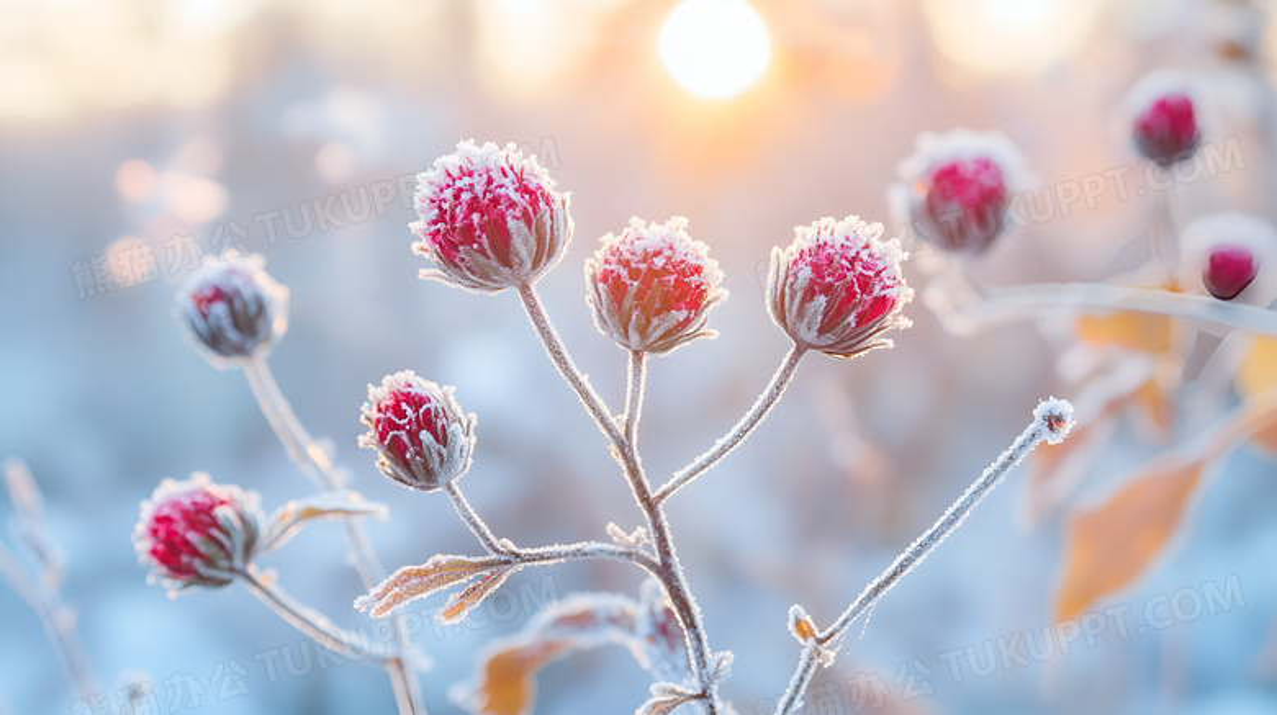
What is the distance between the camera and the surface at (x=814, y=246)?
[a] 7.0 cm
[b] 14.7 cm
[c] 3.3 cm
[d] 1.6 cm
[b] 14.7 cm
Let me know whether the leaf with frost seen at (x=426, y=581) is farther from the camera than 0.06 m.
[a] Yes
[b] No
[a] Yes
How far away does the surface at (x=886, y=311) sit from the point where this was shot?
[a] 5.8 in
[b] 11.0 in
[a] 5.8 in
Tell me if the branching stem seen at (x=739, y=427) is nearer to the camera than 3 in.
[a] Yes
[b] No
[b] No
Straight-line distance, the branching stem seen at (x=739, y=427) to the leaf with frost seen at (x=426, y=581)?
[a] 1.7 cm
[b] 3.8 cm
[b] 3.8 cm
